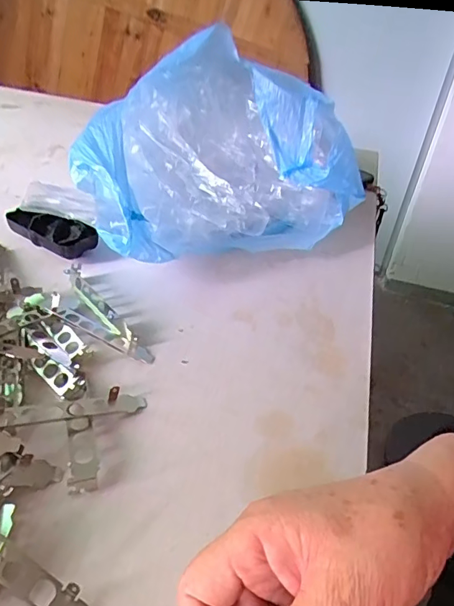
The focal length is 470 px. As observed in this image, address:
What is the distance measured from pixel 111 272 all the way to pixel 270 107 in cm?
25.4

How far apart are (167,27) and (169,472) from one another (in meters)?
1.445

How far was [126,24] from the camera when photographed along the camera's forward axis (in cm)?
144.2

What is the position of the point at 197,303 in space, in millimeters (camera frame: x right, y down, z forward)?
(-30, 0, 482)

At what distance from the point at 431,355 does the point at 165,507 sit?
142.3cm

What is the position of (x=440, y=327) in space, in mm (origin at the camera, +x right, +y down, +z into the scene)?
(737, 85, 1634)

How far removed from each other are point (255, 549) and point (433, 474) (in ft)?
0.308

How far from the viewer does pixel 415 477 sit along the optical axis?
8.97 inches

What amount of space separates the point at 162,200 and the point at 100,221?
0.231 feet

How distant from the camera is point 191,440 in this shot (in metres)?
0.348

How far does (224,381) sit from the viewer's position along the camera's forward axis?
40.2 cm

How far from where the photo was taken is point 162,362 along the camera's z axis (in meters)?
0.414

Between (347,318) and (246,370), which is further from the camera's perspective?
(347,318)

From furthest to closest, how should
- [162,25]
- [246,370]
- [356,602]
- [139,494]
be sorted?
[162,25], [246,370], [139,494], [356,602]

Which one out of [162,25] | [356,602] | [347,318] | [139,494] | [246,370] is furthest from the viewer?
[162,25]

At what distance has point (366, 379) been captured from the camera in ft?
1.374

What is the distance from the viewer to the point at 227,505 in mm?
313

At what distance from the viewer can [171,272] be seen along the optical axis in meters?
0.499

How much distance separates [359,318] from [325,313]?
1.38 inches

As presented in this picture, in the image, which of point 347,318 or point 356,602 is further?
point 347,318

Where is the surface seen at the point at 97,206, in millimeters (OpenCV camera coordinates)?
(-134, -99, 488)

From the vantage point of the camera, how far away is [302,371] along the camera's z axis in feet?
1.370

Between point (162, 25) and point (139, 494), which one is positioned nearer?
point (139, 494)
